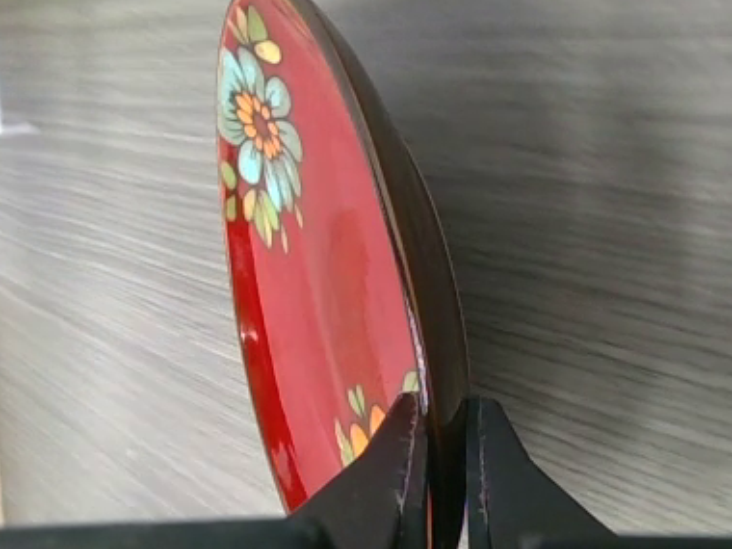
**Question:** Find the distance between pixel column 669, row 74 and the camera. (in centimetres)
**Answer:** 14.9 cm.

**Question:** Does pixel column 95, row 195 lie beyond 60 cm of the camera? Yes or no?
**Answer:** No.

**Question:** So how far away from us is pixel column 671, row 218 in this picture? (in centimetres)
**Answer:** 15.2 cm.

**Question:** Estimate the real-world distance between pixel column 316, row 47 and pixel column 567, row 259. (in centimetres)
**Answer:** 7.3 cm.

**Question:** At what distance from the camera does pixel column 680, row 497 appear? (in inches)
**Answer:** 6.2 in.

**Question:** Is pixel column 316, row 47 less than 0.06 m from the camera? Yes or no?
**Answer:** No.

